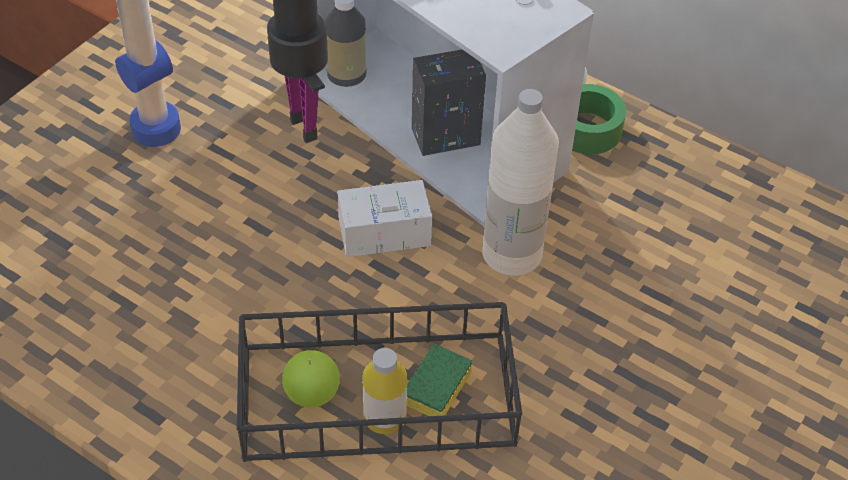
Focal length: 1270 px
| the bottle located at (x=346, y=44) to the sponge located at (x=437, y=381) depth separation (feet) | 1.1 |
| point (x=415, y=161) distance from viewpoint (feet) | 6.5 |
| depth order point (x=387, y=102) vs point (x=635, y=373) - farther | point (x=387, y=102) |
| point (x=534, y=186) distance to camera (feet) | 5.6 |
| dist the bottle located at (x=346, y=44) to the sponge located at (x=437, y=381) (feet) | 2.0 |
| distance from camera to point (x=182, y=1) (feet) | 7.3 |
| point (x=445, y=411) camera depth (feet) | 5.5 |
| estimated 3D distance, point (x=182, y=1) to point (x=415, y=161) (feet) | 1.8 |
